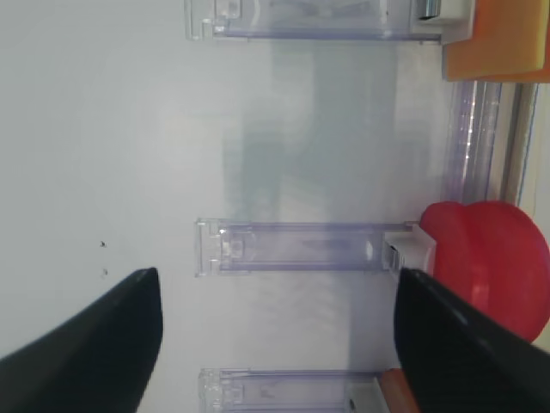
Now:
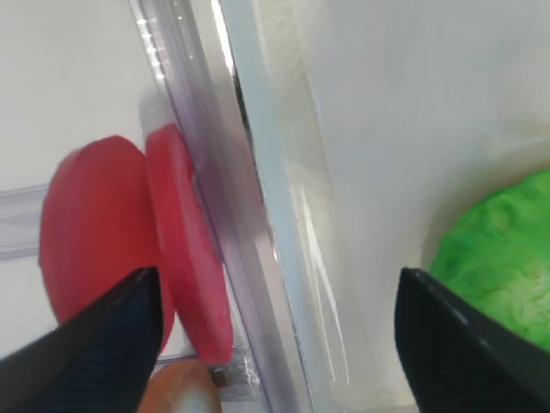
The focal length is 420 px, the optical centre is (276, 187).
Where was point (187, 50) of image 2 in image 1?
[457, 156]
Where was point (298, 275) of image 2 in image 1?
hidden
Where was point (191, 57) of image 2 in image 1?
[457, 160]
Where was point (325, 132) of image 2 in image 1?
hidden
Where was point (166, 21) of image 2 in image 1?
[451, 139]
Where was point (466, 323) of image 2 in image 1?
on the gripper
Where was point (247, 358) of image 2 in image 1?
hidden
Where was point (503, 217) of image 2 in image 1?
out of view
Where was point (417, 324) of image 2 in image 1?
on the gripper
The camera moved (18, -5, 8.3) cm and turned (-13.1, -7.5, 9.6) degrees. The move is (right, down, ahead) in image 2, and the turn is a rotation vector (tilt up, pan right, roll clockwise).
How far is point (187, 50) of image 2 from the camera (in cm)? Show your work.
Match in image 1: (457, 156)
Lens distortion: small
Without the rotation = (457, 156) rotated by (13.1, 7.5, -9.6) degrees = (521, 11)
Parallax in x = 521 - 187 = 334 px
Pixels from centre = 521 - 276 = 245 px
Depth = (focal length × move right - pixels from centre × move ahead) / parallax = (420 × 18 - 245 × 8.3) / 334 = (7560 - 2033.5) / 334 = 5526.5 / 334 = 16.5 cm
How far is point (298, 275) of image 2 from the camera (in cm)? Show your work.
Match in image 1: hidden, so can't triangulate
Depth by eye ≈ 21.4 cm
